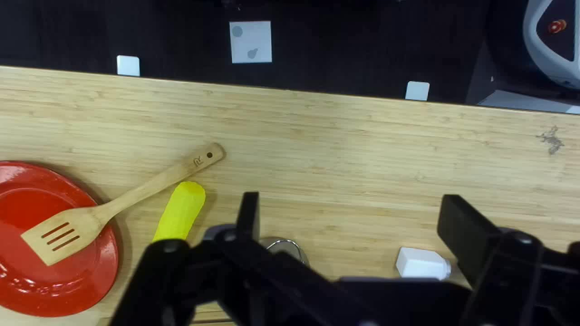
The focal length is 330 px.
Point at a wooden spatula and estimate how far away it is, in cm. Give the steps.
Position in the image: (67, 232)
Edges: (34, 251), (221, 147)
Size in pixels = sqrt((221 - 34)**2 + (251 - 147)**2) = 214 px
Actual size ~ 29.7 cm
Depth = focal length * actual size / size in pixels = 330 * 29.7 / 214 = 45.8 cm
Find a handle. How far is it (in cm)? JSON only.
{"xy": [208, 155], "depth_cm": 45.1}
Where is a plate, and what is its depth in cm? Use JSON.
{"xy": [45, 291], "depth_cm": 51.8}
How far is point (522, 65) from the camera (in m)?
1.144
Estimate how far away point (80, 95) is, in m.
0.433
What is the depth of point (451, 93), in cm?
134.3
